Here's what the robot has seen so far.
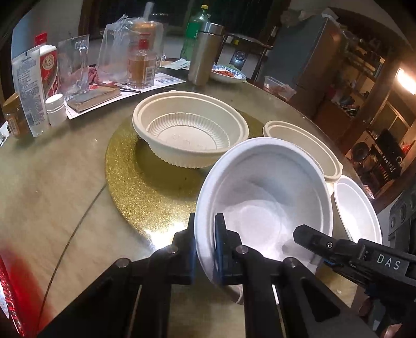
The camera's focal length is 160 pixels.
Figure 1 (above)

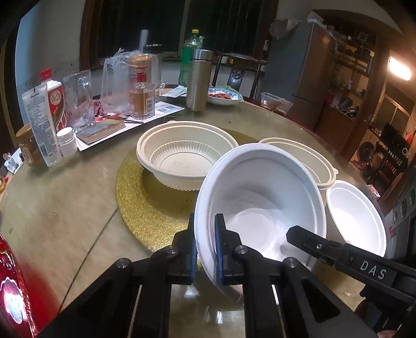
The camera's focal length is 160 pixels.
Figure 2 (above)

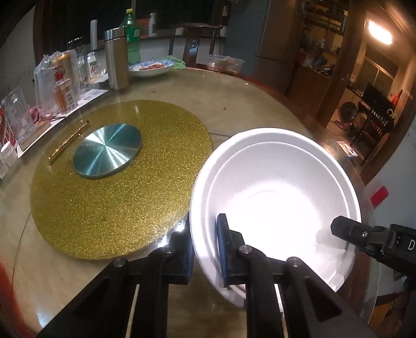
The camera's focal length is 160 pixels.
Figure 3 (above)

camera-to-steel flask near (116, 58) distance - 30.6 cm
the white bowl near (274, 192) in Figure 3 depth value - 15.4 cm
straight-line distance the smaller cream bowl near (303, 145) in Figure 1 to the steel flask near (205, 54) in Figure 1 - 32.6 cm
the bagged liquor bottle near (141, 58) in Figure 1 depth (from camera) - 26.8 cm
